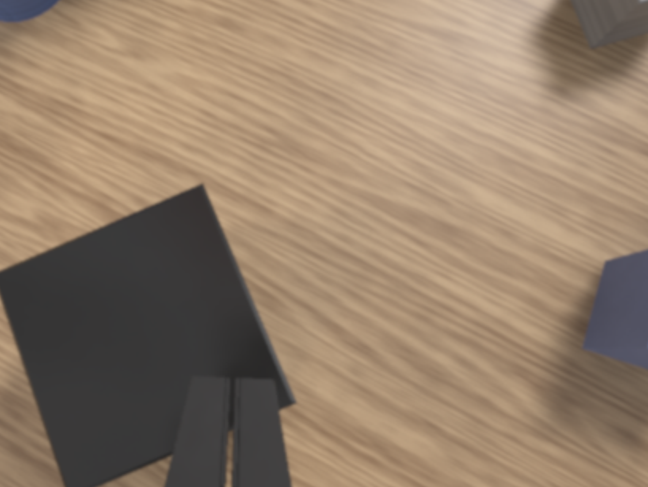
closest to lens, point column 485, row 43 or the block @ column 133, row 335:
The block @ column 133, row 335
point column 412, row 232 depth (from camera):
0.20 meters
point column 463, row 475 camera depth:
0.19 meters
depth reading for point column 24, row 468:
0.17 meters
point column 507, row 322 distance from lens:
0.20 meters
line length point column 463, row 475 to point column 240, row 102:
0.16 meters
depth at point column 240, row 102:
0.21 meters
